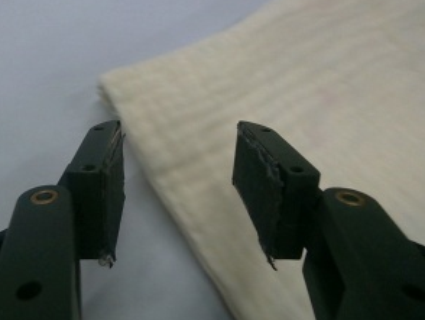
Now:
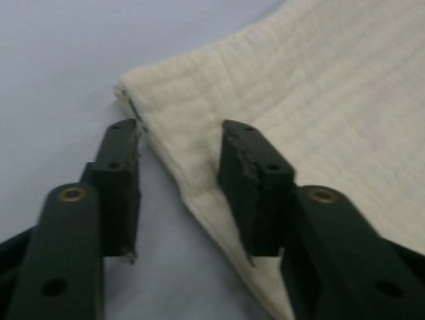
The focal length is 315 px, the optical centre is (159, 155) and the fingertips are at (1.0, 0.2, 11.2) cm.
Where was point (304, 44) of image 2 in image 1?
[264, 51]
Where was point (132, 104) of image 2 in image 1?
[109, 105]
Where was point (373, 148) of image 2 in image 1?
[315, 147]
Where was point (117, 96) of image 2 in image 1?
[101, 96]
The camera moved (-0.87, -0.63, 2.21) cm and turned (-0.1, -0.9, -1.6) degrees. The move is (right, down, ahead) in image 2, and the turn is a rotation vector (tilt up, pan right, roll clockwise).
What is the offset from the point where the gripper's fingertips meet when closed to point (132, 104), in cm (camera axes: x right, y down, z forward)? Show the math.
In image 1: (109, 105)
Lens distortion: small
With the camera's turn undone = (109, 105) rotated by (0.1, 0.9, 1.6) degrees = (115, 103)
Disparity in x = 115 − 132 = -17 px
Pixels from centre = 115 − 159 = -44 px
Depth = (focal length × move right − pixels from centre × move ahead) ÷ disparity = (315 × (-0.87) − (-44) × 2.21) ÷ (-17) = (-274.05 − (-97.24)) ÷ (-17) = -176.81 ÷ (-17) = 10.4 cm
Right of the camera = (x − centre x) × depth ÷ focal length = (132 − 159) × 10.4 ÷ 315 = -0.9 cm
Down from the camera = (y − centre y) × depth ÷ focal length = (104 − 155) × 10.4 ÷ 315 = -1.7 cm
Offset = (right, down, depth) − fingertips = (-0.9, -1.7, 10.4) − (1.0, 0.2, 11.2) = (-1.9, -1.9, -0.8) cm
Between the fingers? no
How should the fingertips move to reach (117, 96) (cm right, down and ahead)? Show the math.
In image 1: (101, 96)
Lens distortion: small
With the camera's turn undone = (101, 96) rotated by (0.1, 0.9, 1.6) degrees = (108, 94)
Disparity in x = 108 − 117 = -9 px, too small to triangulate
Depth by eye ≈ 12.4 cm
Right of the camera = (x − centre x) × depth ÷ focal length = (117 − 159) × 12.4 ÷ 315 = -1.7 cm
Down from the camera = (y − centre y) × depth ÷ focal length = (96 − 155) × 12.4 ÷ 315 = -2.3 cm
Offset = (right, down, depth) − fingertips = (-1.7, -2.3, 12.4) − (1.0, 0.2, 11.2) = (-2.7, -2.5, 1.2) cm
Between the fingers? no
